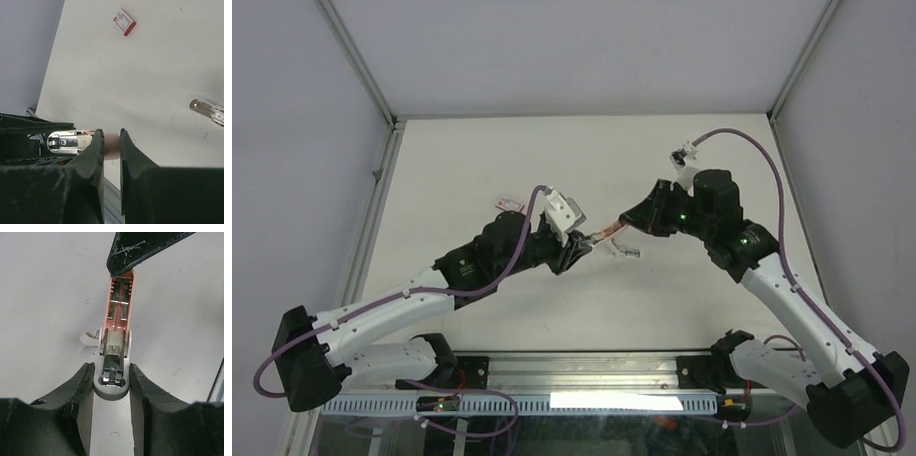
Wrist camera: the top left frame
Q: Tell me how wide the red-and-white sleeve at (124, 21) is.
(A) 37 millimetres (B) 73 millimetres
A: (A)
